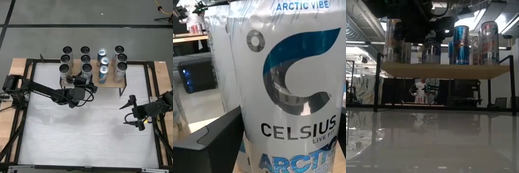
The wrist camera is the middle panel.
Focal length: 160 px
Question: how much distance between gripper fingers and the shelf-edge can at pixel x=293, y=83
[cm]
Answer: 4.8

